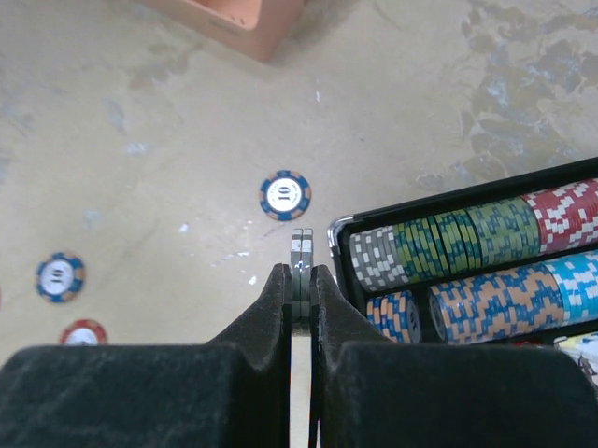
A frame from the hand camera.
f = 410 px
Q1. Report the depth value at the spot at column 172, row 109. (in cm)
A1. 35.0 cm

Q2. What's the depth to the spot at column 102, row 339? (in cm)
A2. 31.1 cm

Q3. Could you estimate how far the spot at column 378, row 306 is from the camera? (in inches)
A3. 9.6 in

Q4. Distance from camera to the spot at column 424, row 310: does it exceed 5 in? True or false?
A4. True

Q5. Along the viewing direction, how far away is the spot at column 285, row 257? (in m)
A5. 0.303 m

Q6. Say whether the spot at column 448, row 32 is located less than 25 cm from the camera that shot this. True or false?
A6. False

